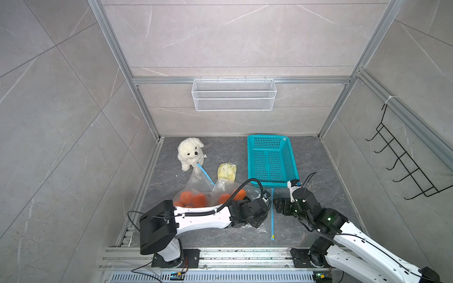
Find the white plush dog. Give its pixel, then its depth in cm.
(190, 152), 91.6 cm
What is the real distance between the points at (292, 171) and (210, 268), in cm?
61.5
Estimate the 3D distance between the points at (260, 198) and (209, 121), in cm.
72.2
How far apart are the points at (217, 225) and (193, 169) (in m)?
0.51
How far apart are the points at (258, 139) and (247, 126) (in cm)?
15.7
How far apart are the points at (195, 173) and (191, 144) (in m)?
0.18
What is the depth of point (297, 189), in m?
0.64
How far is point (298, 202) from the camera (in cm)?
60.5
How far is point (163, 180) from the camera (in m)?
1.01
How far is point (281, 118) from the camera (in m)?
1.15
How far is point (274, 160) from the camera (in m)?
1.09
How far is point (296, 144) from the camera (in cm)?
118.7
